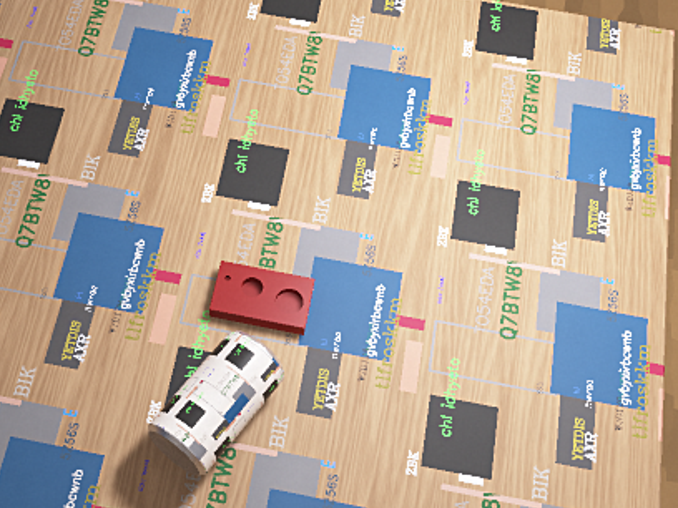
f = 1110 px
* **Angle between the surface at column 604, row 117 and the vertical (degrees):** 90
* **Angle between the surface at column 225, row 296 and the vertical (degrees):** 90
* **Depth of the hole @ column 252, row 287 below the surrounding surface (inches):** 0.4
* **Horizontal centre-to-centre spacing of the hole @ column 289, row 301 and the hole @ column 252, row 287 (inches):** 1.5
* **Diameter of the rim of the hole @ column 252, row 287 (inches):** 0.8
